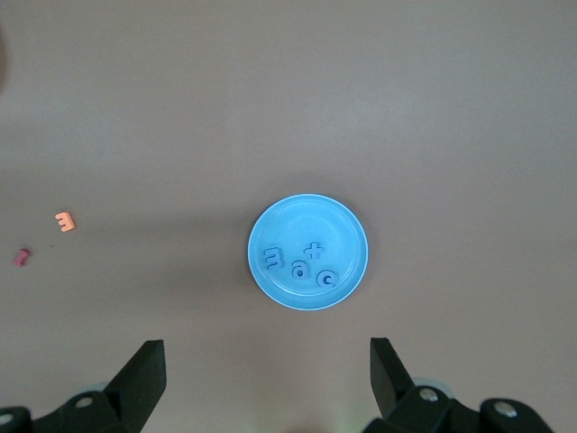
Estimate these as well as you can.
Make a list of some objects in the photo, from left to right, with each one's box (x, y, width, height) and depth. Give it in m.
- orange toy letter: [55, 212, 20, 20]; 0.599 m
- blue plate: [248, 194, 121, 116]; 0.592 m
- blue toy letter: [263, 248, 21, 22]; 0.593 m
- blue toy letter: [292, 261, 16, 19]; 0.597 m
- blue toy letter: [304, 242, 21, 18]; 0.591 m
- blue toy letter: [316, 271, 22, 18]; 0.596 m

